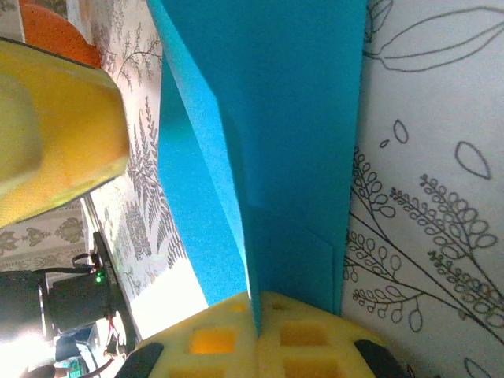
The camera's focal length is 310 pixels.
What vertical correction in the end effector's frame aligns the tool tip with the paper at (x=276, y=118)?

Up: 5.5 centimeters.

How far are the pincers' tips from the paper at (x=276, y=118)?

5.6 centimeters.

